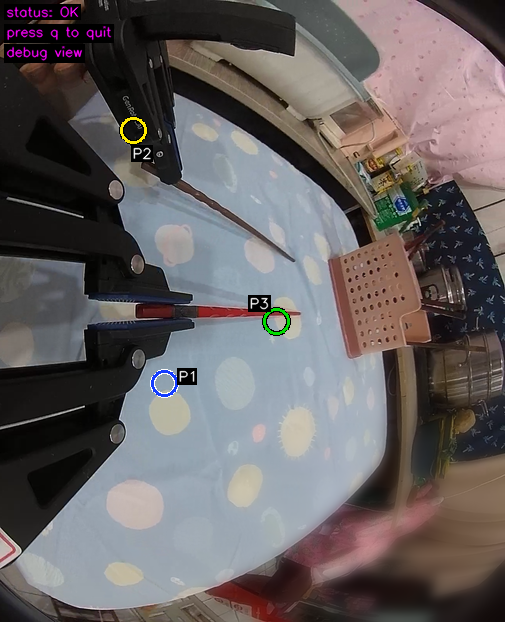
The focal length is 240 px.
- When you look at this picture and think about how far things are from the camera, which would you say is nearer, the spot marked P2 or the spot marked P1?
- the spot marked P2
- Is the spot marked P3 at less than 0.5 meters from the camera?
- yes
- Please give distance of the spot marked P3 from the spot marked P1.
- about 0.149 meters
